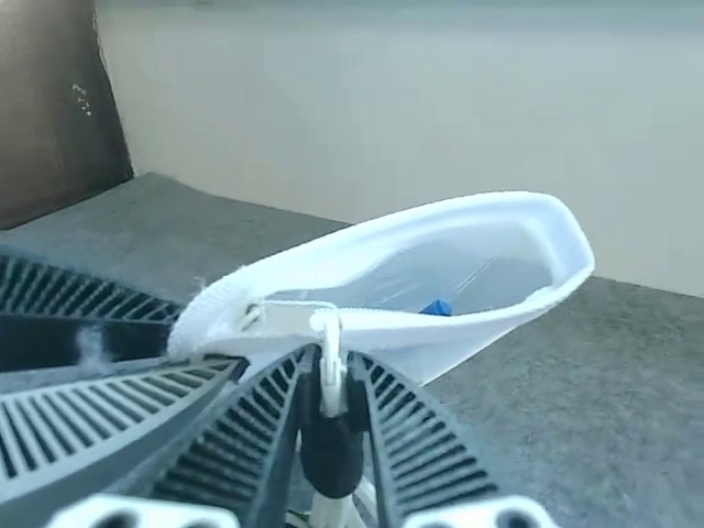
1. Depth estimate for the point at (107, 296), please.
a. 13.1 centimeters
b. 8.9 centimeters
a
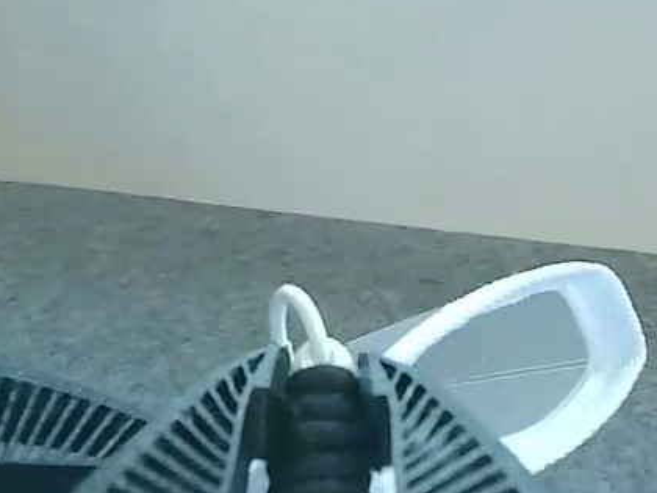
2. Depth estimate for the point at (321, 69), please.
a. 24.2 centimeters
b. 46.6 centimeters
b
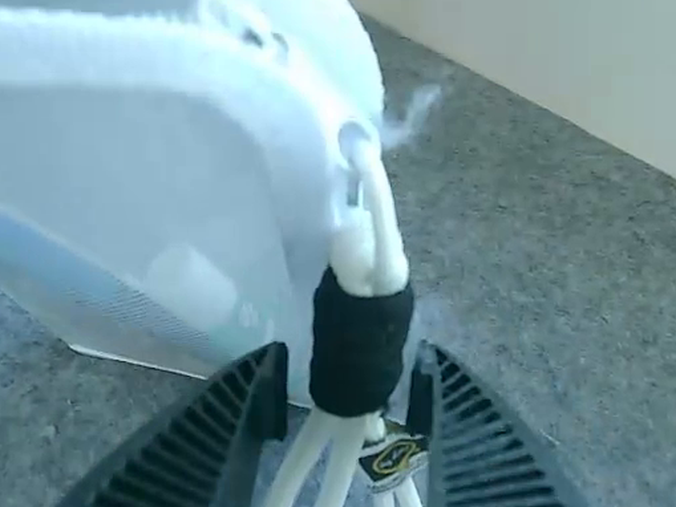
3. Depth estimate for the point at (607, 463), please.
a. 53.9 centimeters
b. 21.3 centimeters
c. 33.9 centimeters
b
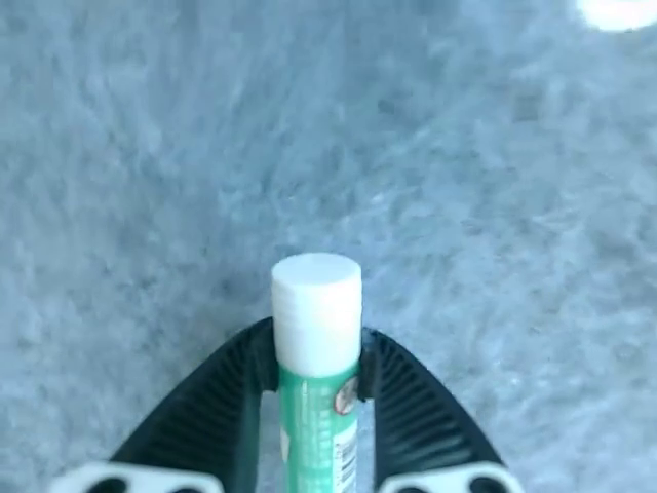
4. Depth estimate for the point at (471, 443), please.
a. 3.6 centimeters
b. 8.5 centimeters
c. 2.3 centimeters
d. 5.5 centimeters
b
